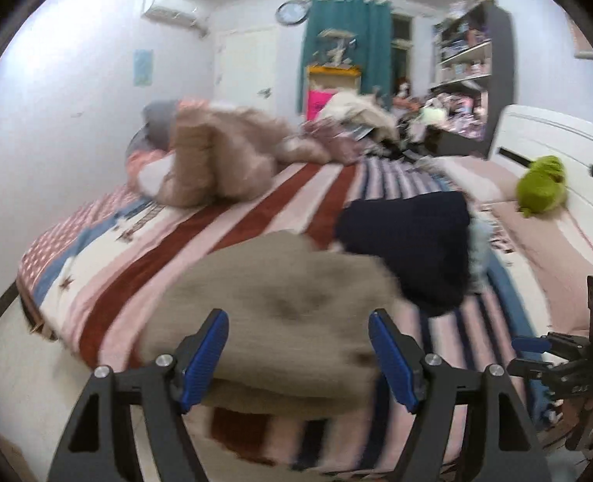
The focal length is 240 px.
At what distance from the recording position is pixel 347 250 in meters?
0.46

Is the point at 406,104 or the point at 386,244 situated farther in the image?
the point at 406,104

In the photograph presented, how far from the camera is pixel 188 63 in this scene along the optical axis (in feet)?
7.08

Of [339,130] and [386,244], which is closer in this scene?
[386,244]

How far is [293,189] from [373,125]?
1.36 metres

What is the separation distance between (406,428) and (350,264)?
20.6 centimetres

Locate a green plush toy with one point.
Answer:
[540, 189]

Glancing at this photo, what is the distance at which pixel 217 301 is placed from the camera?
0.641ft

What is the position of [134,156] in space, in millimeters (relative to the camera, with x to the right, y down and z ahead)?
(-618, -328, 716)

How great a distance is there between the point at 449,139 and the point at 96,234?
1.86 metres

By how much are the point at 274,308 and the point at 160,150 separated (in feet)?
3.08

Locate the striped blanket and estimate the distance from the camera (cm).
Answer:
(238,224), 54.0 cm

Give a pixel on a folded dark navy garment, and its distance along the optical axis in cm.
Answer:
(409,240), 37.6 cm

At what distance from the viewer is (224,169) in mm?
549

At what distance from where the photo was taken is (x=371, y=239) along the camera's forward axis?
41.6 cm

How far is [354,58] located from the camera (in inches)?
87.04

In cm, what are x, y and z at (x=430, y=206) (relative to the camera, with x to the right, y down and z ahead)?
(24.2, -6.5, 37.8)

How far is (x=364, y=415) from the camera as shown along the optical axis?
0.665 feet

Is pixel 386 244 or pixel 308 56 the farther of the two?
pixel 308 56

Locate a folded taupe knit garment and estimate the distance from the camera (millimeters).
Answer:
[284,309], 206 millimeters

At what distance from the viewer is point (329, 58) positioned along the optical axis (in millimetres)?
2232
